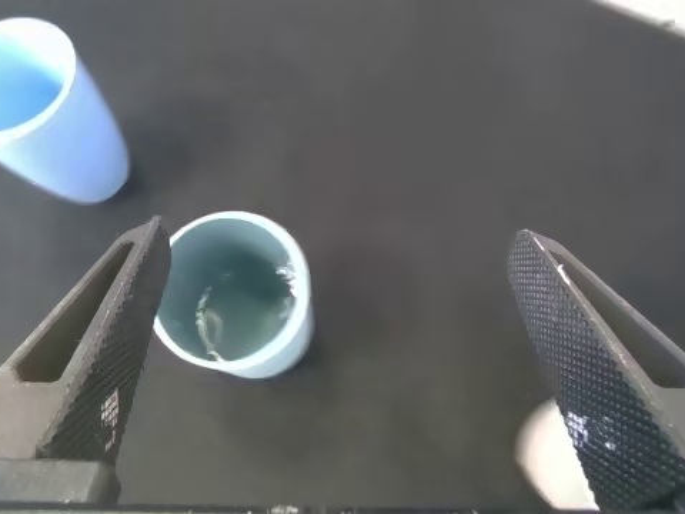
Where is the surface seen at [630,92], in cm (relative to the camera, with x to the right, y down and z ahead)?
(21.1, -12.1, 35.7)

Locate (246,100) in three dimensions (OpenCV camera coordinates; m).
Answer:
(-0.075, -0.120, 0.353)

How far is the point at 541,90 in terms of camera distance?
0.356m

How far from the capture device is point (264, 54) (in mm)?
366

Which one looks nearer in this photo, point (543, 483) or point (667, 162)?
point (543, 483)

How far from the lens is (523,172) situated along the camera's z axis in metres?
0.336

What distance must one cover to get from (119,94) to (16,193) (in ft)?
0.357

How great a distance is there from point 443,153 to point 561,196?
8.6cm

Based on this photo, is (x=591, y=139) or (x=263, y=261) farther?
(x=591, y=139)

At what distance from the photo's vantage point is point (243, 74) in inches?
14.19

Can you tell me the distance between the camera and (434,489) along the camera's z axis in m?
0.274

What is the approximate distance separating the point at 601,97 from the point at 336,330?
26.1cm

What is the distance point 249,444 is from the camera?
0.912 ft

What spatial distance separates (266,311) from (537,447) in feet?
0.590

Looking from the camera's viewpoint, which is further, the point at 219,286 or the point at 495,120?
the point at 495,120

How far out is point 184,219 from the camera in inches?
12.67

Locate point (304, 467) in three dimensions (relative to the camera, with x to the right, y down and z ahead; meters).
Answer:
(-0.023, 0.126, 0.275)

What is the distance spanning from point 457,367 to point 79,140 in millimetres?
267

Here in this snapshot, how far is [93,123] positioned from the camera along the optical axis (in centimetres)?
26.6

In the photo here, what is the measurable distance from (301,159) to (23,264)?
21.3cm

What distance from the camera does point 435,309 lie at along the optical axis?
306 millimetres
